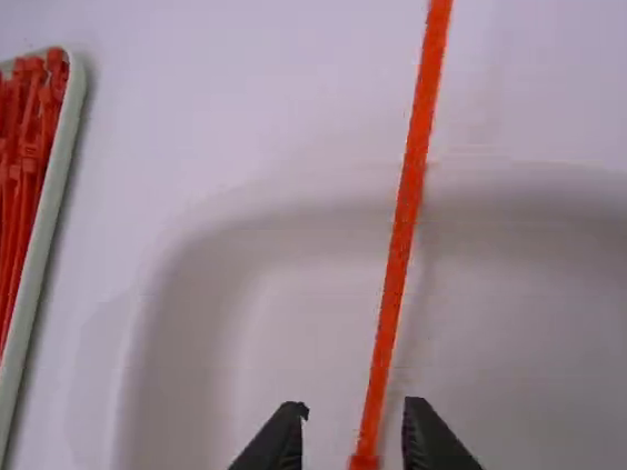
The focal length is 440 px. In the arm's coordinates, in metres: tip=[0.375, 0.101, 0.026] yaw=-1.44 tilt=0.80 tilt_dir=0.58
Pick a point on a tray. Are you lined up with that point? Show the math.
Tray: at (45, 216)
Spot straight below the gripper: (429, 407)
Error right in the image ≈ -0.217 m
Error up in the image ≈ 0.101 m
Image right, in the arm's axes = (cos(yaw), sin(yaw)) = (cos(-1.44), sin(-1.44)) = (0.130, -0.991)
Image up, in the arm's axes = (-sin(yaw), cos(yaw)) = (0.991, 0.130)
Move = error right × image right + error up × image up = -0.217 × (0.130, -0.991) + 0.101 × (0.991, 0.130) = (0.072, 0.228) m
Target = tip + move = (0.375, 0.101) + (0.072, 0.228) = (0.447, 0.329) m
Length of the move = √(0.072² + 0.228²) = 0.239 m
Lined up (within 0.02 m)? 0.239 ≥ 0.02, so no
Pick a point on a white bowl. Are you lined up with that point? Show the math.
White bowl: at (196, 326)
Spot straight below the gripper: (429, 407)
Error right in the image ≈ -0.089 m
Error up in the image ≈ 0.031 m
Image right, in the arm's axes = (cos(yaw), sin(yaw)) = (cos(-1.44), sin(-1.44)) = (0.130, -0.991)
Image up, in the arm's axes = (-sin(yaw), cos(yaw)) = (0.991, 0.130)
Move = error right × image right + error up × image up = -0.089 × (0.130, -0.991) + 0.031 × (0.991, 0.130) = (0.019, 0.092) m
Target = tip + move = (0.375, 0.101) + (0.019, 0.092) = (0.394, 0.193) m
Length of the move = √(0.019² + 0.092²) = 0.094 m
Lined up (within 0.02 m)? 0.094 ≥ 0.02, so no
